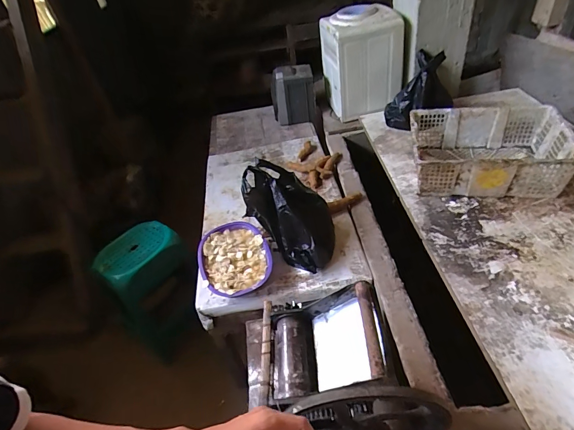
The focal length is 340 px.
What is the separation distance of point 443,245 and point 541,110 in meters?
0.689

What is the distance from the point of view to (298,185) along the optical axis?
1040 millimetres

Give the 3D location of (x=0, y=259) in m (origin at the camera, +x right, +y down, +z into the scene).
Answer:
(-1.343, 0.210, 1.615)

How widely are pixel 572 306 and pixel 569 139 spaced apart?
57.0 centimetres

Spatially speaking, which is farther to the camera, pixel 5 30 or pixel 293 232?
pixel 5 30

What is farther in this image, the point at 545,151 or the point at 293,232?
the point at 545,151

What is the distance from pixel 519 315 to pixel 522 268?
6.24 inches

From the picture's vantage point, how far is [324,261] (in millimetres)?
1070

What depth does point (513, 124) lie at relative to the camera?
131.8 cm

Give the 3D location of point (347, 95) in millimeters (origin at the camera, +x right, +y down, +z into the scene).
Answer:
(287, -565, 1632)

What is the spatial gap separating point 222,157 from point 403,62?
3.065 ft

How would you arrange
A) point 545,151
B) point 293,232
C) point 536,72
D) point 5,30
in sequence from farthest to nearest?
point 536,72
point 5,30
point 545,151
point 293,232

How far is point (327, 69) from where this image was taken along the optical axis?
1.824 meters

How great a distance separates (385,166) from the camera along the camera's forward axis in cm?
136.1

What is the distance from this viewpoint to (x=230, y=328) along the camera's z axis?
110.4cm

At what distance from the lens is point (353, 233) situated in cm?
117.8

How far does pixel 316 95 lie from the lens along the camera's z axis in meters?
2.057

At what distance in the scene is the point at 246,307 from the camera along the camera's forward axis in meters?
1.033

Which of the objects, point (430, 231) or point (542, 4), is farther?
point (542, 4)

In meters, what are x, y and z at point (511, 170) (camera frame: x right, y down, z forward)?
(0.693, -0.139, 1.066)

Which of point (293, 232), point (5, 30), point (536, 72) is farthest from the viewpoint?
point (536, 72)

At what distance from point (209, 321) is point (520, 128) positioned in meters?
1.330

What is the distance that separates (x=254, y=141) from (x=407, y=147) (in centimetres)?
77.3
